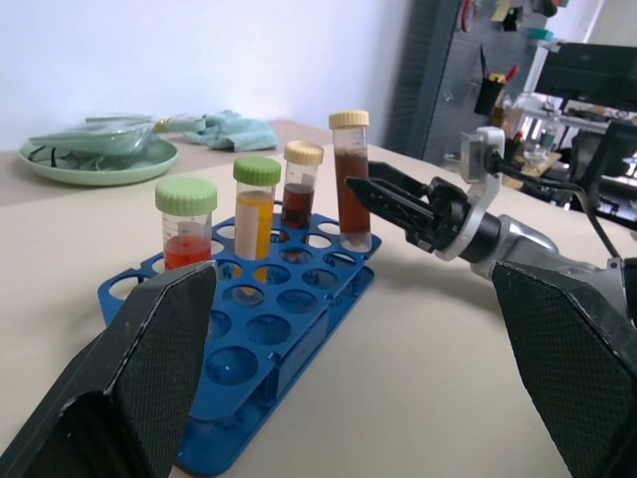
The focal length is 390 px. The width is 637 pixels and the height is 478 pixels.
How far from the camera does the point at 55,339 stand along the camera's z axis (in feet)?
0.857

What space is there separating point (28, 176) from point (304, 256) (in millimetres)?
421

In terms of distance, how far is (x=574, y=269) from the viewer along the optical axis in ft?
1.046

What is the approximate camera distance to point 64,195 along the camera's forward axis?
468mm

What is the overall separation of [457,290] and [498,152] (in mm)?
129

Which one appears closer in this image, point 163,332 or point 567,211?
point 163,332

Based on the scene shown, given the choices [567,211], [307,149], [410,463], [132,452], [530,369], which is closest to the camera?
[132,452]

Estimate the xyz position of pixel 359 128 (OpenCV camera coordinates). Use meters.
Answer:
(0.033, -0.088, 0.309)

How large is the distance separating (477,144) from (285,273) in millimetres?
190

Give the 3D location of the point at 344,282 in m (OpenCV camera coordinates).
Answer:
(0.019, 0.031, 0.289)

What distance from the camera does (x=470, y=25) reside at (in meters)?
1.156

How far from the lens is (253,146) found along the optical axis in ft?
2.454

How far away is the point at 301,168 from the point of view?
1.104 ft

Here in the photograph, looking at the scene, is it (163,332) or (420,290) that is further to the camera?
(420,290)

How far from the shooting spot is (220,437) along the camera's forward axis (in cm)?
20.8

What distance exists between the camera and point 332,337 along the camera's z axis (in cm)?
29.6

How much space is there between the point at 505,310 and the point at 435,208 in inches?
10.11

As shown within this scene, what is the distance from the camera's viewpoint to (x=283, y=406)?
0.769 ft

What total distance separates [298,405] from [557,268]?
24.3cm

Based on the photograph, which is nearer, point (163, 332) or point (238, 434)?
point (163, 332)

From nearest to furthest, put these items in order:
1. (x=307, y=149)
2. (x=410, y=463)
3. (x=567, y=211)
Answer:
(x=410, y=463), (x=307, y=149), (x=567, y=211)

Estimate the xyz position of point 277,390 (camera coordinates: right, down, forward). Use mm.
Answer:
(-24, 89, 229)

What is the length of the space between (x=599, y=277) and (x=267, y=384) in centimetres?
27.1
